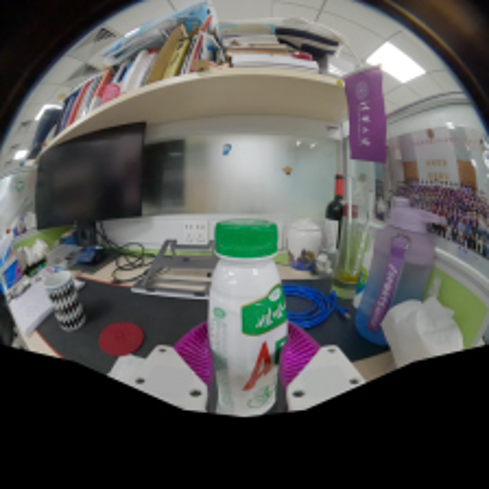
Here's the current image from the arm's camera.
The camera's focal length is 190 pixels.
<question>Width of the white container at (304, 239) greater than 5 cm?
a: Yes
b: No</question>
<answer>a</answer>
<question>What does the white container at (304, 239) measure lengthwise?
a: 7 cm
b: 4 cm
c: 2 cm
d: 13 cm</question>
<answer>d</answer>
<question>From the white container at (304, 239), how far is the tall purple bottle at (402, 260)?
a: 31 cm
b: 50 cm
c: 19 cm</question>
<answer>a</answer>
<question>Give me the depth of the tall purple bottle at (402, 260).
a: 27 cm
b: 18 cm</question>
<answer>b</answer>
